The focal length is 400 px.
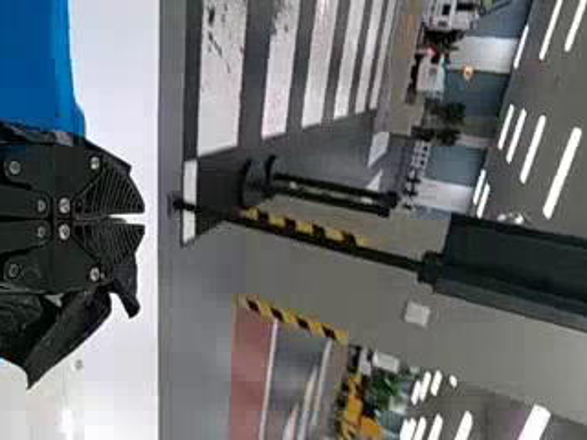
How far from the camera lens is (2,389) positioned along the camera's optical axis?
35.7cm

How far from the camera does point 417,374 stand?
9787 millimetres

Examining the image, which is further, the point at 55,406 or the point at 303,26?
the point at 303,26

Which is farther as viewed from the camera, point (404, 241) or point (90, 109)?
point (404, 241)

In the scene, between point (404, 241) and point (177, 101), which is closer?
point (177, 101)

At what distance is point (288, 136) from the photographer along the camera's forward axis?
9.848 feet

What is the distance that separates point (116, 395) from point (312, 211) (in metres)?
2.221

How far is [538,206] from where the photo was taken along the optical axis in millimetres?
6028

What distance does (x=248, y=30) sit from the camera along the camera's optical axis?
207.0cm

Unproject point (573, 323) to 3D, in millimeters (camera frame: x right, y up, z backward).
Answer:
(1000, -372, -1480)

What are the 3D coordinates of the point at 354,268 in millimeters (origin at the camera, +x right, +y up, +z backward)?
(365, -293, -2425)

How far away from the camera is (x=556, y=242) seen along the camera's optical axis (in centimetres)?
141.7

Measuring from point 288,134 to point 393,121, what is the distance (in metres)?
4.214

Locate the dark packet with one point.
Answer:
(44, 325)

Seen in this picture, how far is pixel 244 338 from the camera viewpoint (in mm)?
3169

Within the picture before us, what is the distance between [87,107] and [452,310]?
7.480 ft

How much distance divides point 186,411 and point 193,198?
1477 millimetres

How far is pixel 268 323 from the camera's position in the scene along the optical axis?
364.3 centimetres
